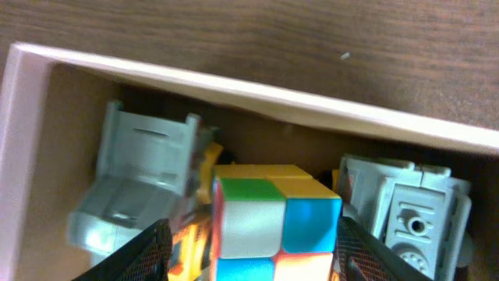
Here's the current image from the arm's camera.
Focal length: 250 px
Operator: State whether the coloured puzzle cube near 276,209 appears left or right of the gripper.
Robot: right
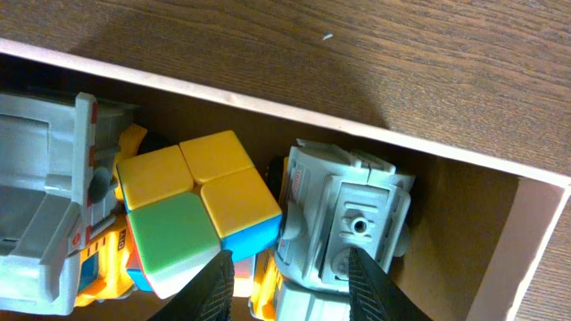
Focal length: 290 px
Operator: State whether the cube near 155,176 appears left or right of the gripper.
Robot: left
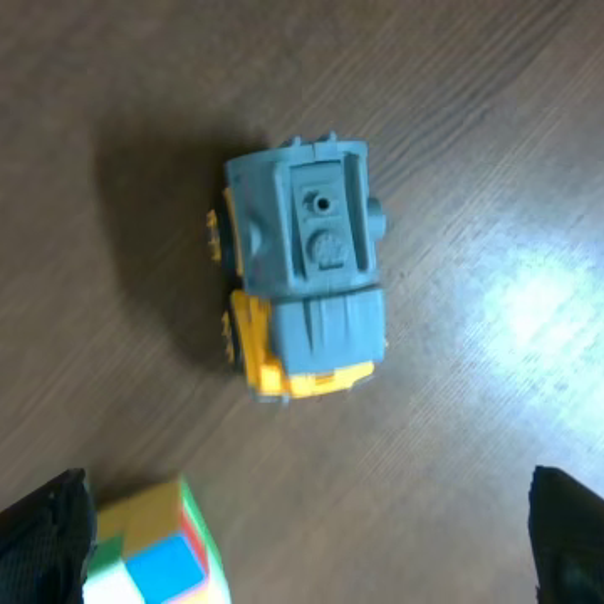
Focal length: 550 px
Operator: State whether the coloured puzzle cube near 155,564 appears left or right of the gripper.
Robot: left
